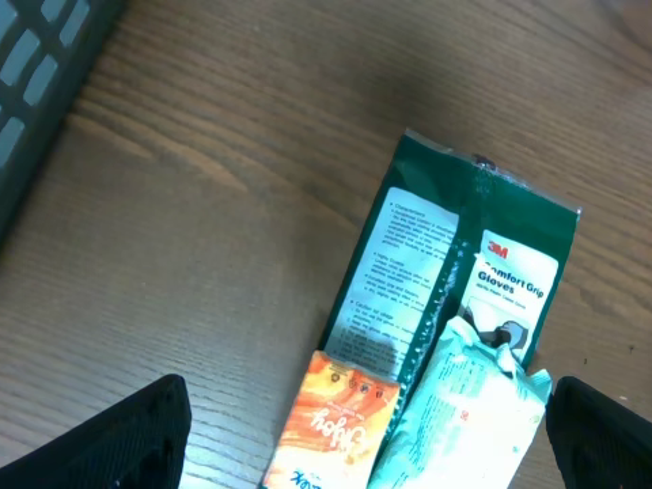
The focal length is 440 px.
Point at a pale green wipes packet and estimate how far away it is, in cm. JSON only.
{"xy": [473, 416], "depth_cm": 24.8}
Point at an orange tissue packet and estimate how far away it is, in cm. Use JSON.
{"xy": [345, 400], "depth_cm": 23.5}
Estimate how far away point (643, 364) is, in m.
0.313
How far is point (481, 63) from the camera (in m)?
0.324
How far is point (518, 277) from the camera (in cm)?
29.4
